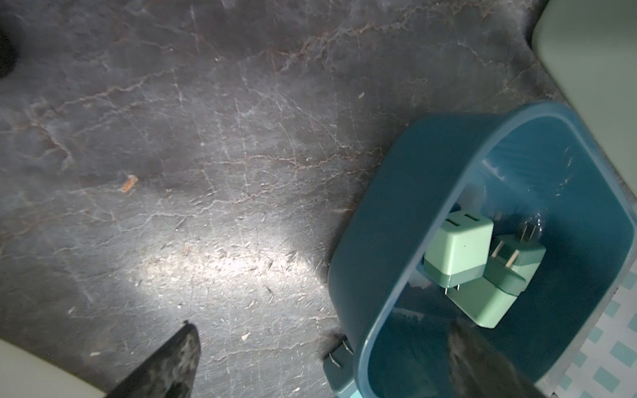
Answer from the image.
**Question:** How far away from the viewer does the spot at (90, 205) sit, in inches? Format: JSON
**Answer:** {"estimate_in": 4.5}

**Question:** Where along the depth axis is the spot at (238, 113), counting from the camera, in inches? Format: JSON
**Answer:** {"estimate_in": 4.9}

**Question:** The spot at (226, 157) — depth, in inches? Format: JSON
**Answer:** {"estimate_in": 5.0}

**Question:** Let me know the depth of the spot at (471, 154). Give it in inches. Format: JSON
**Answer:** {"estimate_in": 4.0}

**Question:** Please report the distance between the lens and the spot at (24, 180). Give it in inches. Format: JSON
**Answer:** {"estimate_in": 4.0}

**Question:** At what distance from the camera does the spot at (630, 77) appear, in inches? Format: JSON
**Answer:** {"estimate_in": 5.6}

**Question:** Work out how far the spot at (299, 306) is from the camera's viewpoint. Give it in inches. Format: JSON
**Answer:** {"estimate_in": 7.0}

